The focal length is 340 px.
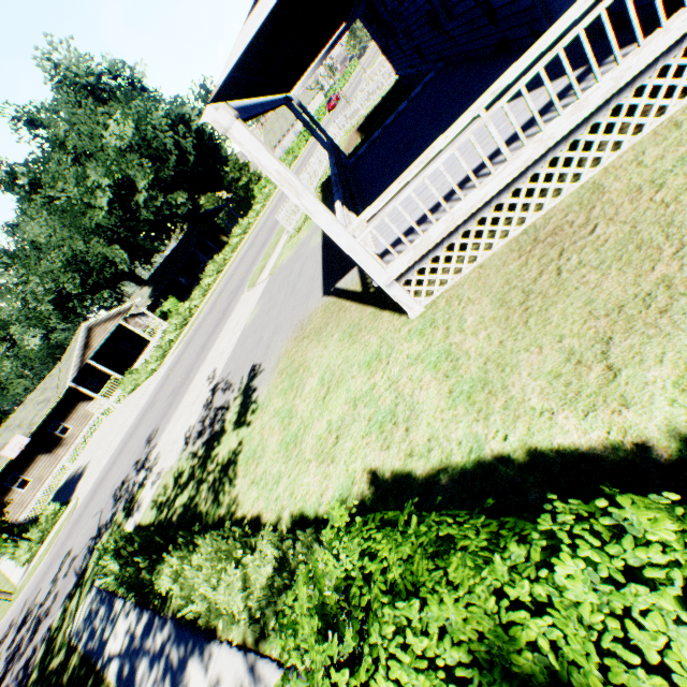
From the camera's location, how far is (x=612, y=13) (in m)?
5.11

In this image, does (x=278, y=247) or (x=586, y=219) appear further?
(x=278, y=247)

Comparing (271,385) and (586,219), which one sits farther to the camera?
(271,385)

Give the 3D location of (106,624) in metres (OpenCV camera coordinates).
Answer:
(-5.51, 6.54, 8.00)

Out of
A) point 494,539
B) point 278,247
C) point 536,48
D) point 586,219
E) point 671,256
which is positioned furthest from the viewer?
point 278,247

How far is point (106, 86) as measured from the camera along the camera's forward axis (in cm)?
3566

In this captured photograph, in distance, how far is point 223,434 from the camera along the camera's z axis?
9828 millimetres

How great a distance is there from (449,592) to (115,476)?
19.8m

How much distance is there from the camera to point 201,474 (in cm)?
930

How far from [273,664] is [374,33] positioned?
2462 centimetres

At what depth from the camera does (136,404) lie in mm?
25656

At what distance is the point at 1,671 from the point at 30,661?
10.8ft

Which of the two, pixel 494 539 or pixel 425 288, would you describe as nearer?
pixel 494 539

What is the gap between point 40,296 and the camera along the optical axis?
5291 centimetres

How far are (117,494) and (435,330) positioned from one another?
15.5m

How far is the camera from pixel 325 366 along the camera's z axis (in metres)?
7.76

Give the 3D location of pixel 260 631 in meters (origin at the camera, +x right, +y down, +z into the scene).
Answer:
(-1.11, 3.85, 4.59)

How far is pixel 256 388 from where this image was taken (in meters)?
10.1

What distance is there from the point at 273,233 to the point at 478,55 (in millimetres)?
18573

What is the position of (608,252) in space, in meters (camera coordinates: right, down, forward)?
(3.24, -1.11, 4.21)

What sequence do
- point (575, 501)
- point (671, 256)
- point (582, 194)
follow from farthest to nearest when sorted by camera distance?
point (582, 194) > point (671, 256) > point (575, 501)

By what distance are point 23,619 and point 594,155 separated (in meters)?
23.3

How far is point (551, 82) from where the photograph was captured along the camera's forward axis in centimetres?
577
